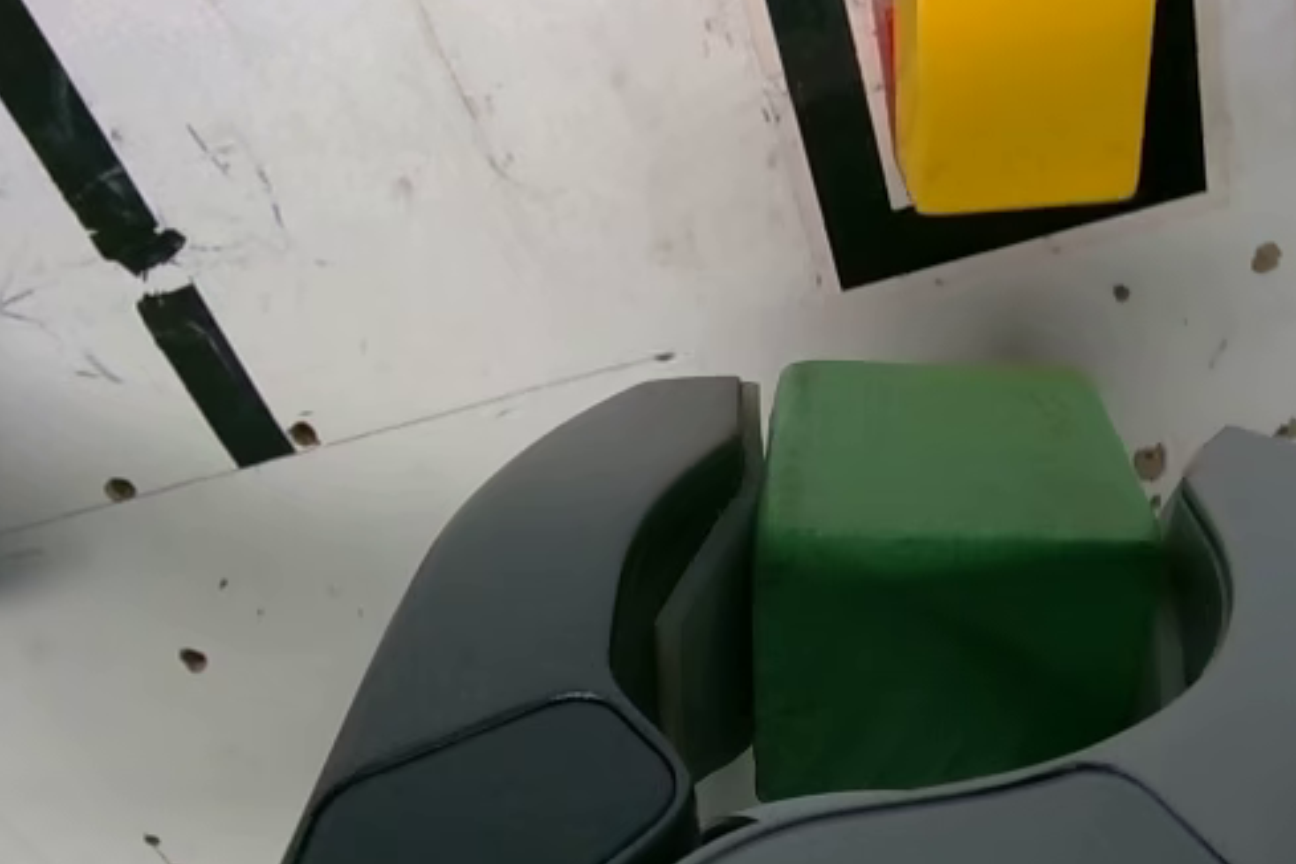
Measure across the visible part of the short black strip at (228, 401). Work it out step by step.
Physical span ≈ 5.4 cm
Edges: (164, 295), (264, 460)
Span in pixels = sqrt((264 - 164)^2 + (460 - 295)^2) = 193 px
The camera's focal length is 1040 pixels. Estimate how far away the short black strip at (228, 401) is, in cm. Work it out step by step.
Distance from the camera = focal length * physical span / span in pixels = 1040 * 5.4 / 193 = 29.1 cm
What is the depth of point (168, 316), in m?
0.291
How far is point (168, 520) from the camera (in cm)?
32.8
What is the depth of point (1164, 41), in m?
0.246
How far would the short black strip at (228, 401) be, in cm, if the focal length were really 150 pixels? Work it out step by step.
Distance from the camera = focal length * physical span / span in pixels = 150 * 5.4 / 193 = 4.2 cm
